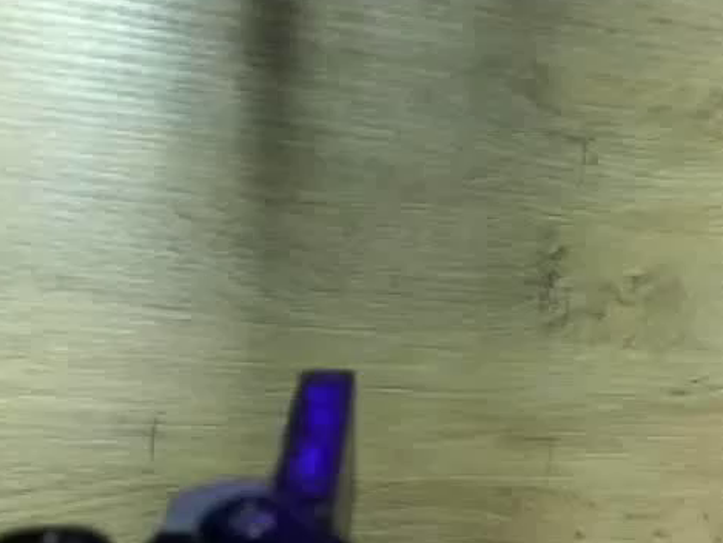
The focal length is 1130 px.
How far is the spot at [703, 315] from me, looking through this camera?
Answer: The depth is 0.461 m.
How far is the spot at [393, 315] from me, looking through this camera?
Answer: The depth is 0.432 m.
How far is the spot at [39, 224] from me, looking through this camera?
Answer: The depth is 0.404 m.
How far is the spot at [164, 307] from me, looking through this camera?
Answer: The depth is 0.414 m.
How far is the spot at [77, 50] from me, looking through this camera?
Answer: The depth is 0.407 m.
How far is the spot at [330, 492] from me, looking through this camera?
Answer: The depth is 0.126 m.
